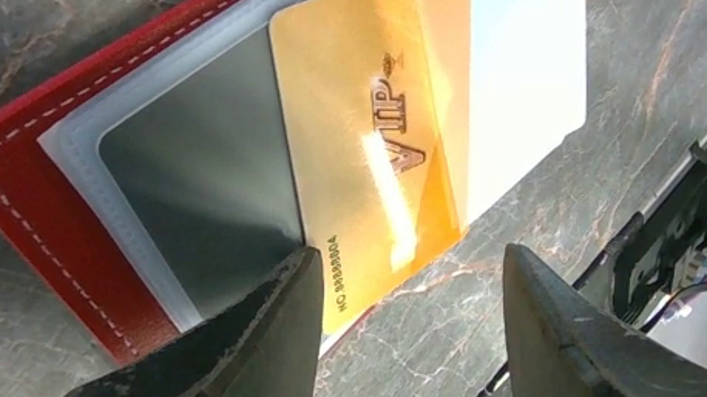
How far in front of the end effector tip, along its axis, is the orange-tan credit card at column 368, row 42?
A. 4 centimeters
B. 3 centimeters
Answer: B
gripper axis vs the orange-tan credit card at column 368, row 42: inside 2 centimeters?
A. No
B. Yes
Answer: A
